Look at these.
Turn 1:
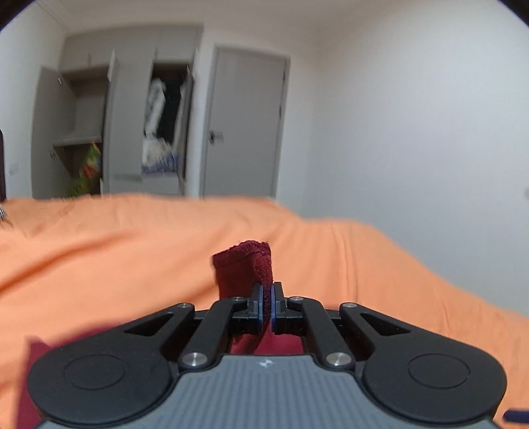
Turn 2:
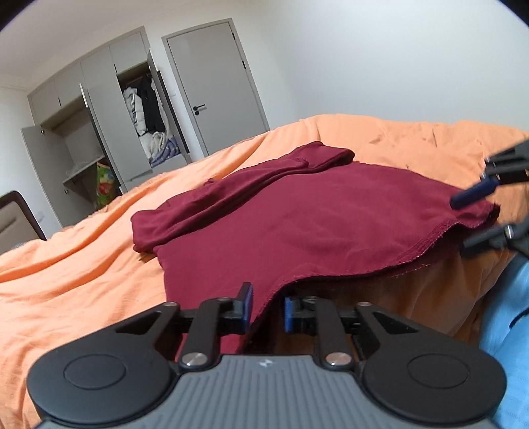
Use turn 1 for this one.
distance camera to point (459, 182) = 112 cm.
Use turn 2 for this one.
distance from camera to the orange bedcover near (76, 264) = 40 cm.
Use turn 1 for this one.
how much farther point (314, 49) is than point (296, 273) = 196 cm.
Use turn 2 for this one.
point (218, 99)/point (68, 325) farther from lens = Point (218, 99).
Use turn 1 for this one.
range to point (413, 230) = 151 cm.
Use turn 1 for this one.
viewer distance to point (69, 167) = 229 cm.
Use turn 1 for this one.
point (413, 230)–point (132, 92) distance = 283 cm.
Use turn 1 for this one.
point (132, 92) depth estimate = 201 cm.
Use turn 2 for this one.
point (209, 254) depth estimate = 31 cm.
